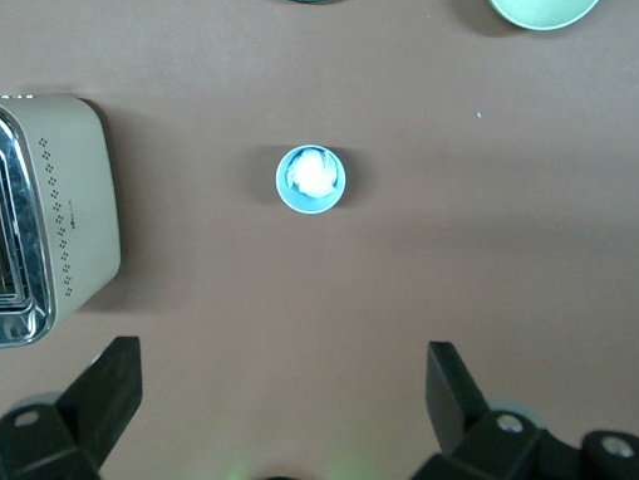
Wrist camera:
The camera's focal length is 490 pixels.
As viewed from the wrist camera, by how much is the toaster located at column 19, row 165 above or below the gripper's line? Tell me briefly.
Roughly 54 mm up.
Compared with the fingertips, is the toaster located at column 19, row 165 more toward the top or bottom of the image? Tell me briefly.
The toaster located at column 19, row 165 is nearer the top of the image than the fingertips.
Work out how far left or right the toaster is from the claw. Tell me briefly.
For the toaster: 268 mm to the left.
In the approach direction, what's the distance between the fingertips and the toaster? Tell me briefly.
Looks like 295 mm.
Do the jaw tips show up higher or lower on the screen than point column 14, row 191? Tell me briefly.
In the picture, the jaw tips appear lower than point column 14, row 191.
